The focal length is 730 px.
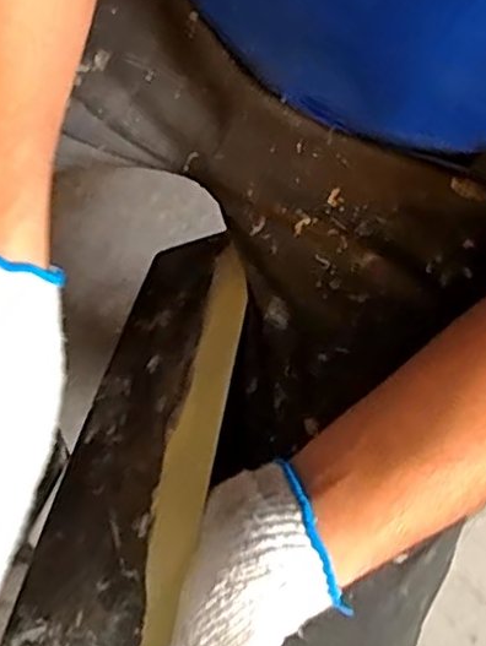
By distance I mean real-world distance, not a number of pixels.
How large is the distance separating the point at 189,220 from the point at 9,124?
53.6cm

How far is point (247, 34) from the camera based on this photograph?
1.225 feet

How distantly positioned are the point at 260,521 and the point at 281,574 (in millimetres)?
21

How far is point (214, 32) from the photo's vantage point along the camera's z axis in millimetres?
395

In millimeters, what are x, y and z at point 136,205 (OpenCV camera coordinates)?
(-119, -133, 812)

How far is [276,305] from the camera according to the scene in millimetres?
407

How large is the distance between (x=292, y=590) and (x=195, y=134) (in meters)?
0.254

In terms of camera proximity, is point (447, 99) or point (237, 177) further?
point (237, 177)

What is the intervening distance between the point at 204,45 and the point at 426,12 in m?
0.170

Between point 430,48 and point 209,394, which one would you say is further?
point 209,394

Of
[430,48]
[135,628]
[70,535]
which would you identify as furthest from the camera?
[70,535]

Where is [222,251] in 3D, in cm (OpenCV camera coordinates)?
(-1.3, -4.8, 47.8)

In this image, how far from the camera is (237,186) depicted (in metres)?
0.439

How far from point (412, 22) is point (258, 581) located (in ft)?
0.707

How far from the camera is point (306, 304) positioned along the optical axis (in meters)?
0.405

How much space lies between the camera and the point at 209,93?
41.1 centimetres

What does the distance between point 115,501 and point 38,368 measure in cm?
9.5

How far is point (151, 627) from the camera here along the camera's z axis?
0.297m

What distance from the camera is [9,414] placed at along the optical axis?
10.96 inches

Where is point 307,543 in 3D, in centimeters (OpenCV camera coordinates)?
(2.5, 8.1, 29.7)

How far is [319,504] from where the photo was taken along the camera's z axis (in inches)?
12.24

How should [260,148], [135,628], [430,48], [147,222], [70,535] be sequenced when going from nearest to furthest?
[430,48] < [135,628] < [70,535] < [260,148] < [147,222]

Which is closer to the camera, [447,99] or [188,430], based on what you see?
[447,99]
